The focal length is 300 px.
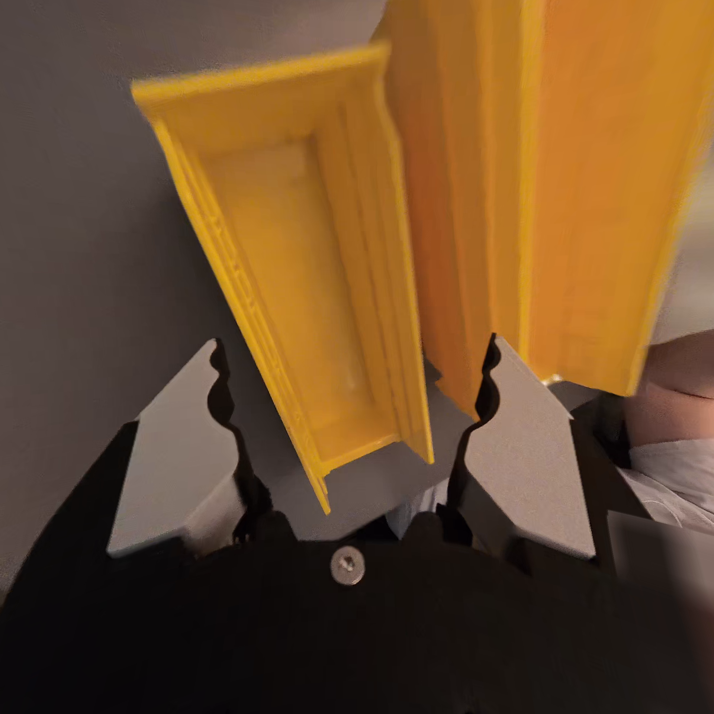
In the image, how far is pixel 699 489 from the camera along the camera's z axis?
426 mm

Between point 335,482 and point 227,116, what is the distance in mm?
369

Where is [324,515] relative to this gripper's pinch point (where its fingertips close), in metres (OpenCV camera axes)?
(-0.043, 0.229, 0.253)

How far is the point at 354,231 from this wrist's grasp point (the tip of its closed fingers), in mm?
104

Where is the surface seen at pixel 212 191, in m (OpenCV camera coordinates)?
(-0.098, -0.113, 0.204)

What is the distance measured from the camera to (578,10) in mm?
157

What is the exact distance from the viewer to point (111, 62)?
17.3cm

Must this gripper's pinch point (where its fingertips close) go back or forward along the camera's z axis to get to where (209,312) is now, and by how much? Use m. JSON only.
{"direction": "forward", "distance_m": 0.096}

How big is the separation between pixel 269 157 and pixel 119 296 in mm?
151

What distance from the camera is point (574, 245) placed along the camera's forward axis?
0.214 m

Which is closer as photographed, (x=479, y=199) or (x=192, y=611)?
(x=192, y=611)

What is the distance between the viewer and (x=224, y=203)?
219mm

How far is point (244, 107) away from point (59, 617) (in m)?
0.187

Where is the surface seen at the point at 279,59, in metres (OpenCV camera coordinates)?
(-0.051, -0.195, 0.196)

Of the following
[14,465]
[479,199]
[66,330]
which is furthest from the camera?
[14,465]

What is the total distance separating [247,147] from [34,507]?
1.171 feet

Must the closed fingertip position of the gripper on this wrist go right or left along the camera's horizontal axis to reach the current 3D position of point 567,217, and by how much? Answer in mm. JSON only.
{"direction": "right", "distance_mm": 148}

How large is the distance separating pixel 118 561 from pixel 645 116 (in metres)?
0.266

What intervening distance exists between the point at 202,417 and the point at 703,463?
0.646 meters

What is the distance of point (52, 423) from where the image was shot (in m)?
0.244

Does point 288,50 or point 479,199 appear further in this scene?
point 288,50

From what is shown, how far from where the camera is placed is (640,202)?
6.69 inches

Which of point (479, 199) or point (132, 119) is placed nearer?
point (479, 199)

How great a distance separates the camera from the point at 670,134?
5.79 inches

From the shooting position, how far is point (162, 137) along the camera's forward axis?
0.126 meters

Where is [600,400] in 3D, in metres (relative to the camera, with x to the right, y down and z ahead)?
(0.459, 0.082, 0.566)

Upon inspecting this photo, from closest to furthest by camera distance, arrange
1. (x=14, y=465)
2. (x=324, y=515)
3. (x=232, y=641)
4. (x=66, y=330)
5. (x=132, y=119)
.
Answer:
(x=232, y=641) < (x=132, y=119) < (x=66, y=330) < (x=14, y=465) < (x=324, y=515)
